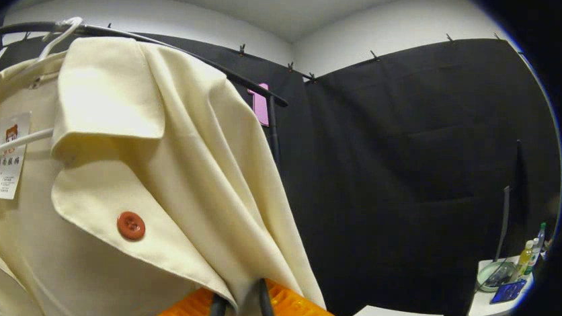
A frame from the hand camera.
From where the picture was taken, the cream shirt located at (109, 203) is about 0.073m away.
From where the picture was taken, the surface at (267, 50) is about 2.084m away.
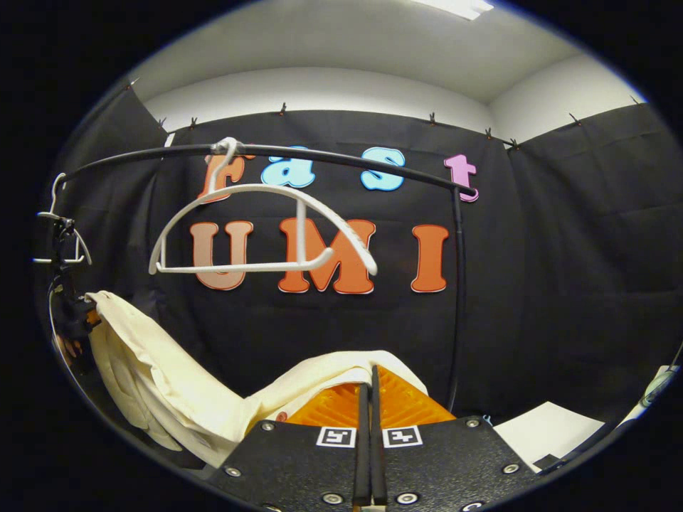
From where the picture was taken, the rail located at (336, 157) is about 0.321m away.
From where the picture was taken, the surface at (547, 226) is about 0.816m away.
